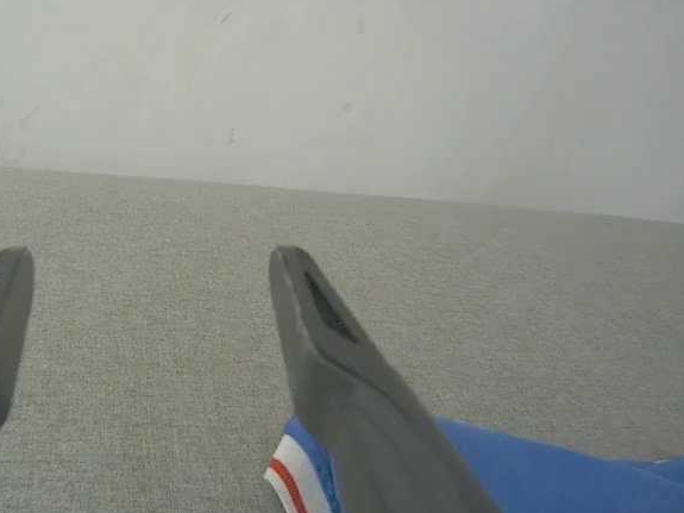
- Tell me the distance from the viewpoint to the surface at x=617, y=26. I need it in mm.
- Approx. 723 mm
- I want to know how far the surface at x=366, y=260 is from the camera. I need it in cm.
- Approx. 41.7 cm
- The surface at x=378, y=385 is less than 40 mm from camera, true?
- No
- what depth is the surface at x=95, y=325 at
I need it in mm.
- Approx. 292 mm
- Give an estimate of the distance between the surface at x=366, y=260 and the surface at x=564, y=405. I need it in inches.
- Approx. 5.4 in
